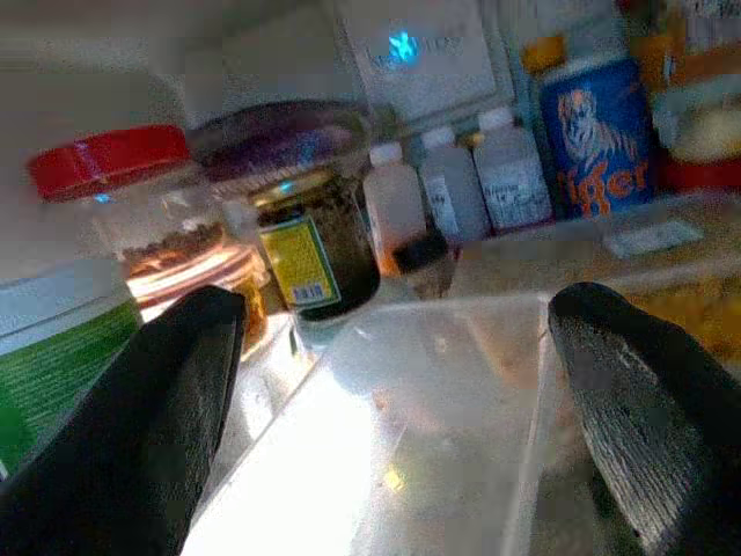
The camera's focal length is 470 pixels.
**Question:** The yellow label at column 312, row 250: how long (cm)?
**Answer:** ~5.4 cm

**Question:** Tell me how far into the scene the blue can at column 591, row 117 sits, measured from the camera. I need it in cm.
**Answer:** ~29.7 cm

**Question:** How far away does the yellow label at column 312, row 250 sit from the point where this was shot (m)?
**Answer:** ~0.271 m

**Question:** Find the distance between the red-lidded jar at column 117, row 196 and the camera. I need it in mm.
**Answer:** ~274 mm

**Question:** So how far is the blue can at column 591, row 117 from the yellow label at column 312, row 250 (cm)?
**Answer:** ~19.7 cm

